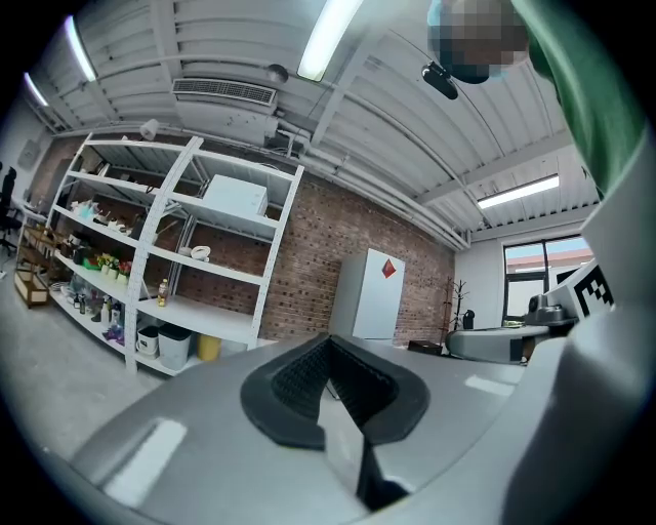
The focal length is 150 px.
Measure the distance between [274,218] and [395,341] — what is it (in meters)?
2.52

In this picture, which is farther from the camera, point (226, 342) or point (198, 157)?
point (226, 342)

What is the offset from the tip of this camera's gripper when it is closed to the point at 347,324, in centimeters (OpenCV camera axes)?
(18.9, 54.7, 127.6)

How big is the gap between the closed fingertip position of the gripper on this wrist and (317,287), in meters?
1.74

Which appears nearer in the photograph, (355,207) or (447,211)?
(355,207)

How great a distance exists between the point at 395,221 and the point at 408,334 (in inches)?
76.54

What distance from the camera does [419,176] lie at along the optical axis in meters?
1.94

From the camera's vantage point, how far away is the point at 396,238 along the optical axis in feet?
7.84

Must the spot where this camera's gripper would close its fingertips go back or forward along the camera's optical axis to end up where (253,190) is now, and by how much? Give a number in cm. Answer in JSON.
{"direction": "forward", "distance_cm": 94.4}

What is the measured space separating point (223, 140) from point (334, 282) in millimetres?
2264

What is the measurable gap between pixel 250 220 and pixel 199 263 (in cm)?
45.2

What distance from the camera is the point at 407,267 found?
243.7 cm

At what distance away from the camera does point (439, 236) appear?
2.76 metres

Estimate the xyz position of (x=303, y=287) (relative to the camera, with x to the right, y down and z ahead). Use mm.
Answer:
(-268, 312, 1766)

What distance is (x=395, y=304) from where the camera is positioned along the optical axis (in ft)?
4.85

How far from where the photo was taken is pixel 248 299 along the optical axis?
60.01 inches

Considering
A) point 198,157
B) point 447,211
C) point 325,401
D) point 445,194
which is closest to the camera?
point 198,157

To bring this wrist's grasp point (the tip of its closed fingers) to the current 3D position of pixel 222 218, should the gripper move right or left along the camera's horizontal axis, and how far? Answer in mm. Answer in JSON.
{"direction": "left", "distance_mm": 876}

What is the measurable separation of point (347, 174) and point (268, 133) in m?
1.07

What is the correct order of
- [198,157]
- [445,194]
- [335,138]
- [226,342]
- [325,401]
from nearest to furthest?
[198,157] < [325,401] < [226,342] < [335,138] < [445,194]

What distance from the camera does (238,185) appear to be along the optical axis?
102.1cm

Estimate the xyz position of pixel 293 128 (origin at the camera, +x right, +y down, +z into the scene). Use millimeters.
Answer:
(-378, -1501, 1423)

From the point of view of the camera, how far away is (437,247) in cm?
286.3

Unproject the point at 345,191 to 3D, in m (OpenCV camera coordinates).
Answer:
(0.273, -1.007, 2.120)

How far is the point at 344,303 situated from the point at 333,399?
0.97 m

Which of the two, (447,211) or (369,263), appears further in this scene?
(447,211)

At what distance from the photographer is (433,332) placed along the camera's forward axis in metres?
2.62
